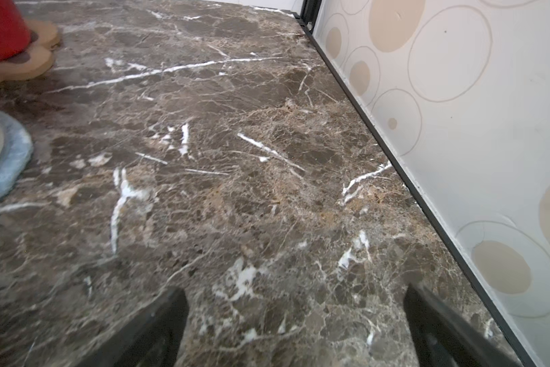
In a straight line, how far is the paw coaster at (39, 55) from the fingertips (cm)? Round it. Say it as you would aloud.
Thirty-four centimetres
